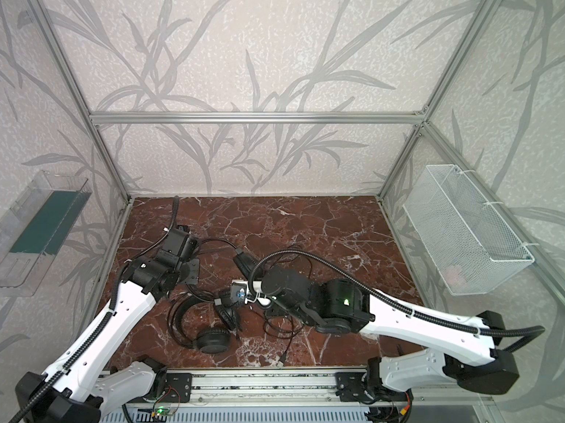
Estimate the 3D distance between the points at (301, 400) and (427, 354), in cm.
37.3
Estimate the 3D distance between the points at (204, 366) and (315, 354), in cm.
33.3
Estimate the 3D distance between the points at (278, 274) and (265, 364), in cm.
47.2
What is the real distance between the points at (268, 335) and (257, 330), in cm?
3.9
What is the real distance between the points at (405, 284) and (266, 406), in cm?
63.3
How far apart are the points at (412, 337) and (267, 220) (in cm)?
77.1
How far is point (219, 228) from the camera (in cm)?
112.2
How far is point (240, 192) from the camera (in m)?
1.269
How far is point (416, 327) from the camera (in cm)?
41.5
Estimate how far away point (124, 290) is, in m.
0.479
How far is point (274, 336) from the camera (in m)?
0.844
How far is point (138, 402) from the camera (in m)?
0.724
